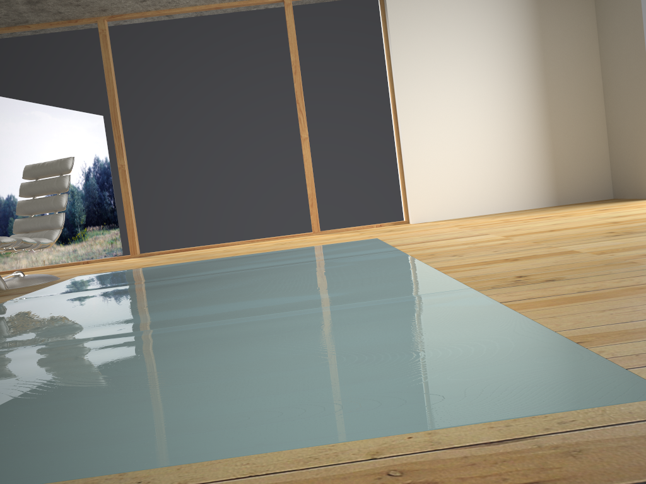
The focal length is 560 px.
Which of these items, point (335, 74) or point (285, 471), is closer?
point (285, 471)

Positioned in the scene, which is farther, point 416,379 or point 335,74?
point 335,74

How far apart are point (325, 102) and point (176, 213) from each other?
1.92 m

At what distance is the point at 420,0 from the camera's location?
5591 mm

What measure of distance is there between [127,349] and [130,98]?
4.48 meters

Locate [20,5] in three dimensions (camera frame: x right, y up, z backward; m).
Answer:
(-2.74, 2.00, -5.07)

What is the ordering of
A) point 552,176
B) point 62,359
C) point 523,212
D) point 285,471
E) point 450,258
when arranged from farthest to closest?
point 552,176
point 523,212
point 450,258
point 62,359
point 285,471

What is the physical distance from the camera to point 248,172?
5755 millimetres

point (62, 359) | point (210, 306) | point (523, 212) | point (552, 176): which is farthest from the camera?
point (552, 176)

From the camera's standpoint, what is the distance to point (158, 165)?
5713 mm

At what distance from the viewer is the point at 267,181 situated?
577cm

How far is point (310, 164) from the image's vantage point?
227 inches

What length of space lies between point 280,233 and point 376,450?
4972mm

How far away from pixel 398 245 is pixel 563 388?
280 centimetres

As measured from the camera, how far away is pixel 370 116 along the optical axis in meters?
5.78

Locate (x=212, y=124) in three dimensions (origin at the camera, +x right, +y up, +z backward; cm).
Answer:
(-113, 103, -572)

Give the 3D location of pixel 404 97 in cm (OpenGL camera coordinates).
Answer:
(82, 129, -563)

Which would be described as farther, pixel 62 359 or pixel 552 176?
pixel 552 176

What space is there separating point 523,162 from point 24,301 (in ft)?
15.2

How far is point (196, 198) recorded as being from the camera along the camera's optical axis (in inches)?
226

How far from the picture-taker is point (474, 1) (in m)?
5.61

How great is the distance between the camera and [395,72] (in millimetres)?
5614

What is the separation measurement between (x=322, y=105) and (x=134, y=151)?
1976 mm
